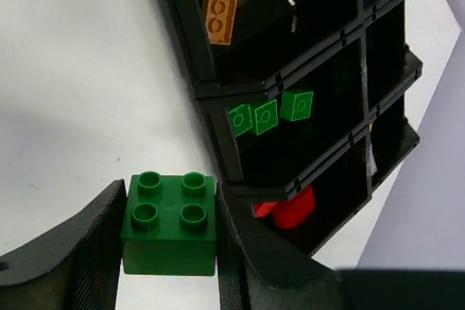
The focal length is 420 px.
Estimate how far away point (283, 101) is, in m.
0.472
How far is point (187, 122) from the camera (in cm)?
41.2
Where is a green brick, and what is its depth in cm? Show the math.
Location: (170, 221)
Edge pixels: (167, 274), (170, 176)
Span in pixels = √((170 - 167)² + (274 - 176)²) = 98 px
True span ≈ 3.5 cm
Depth = focal length × true span / span in pixels = 420 × 3.5 / 98 = 15.0 cm
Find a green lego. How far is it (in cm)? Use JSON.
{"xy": [241, 115], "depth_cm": 42.1}
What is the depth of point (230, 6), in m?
0.372
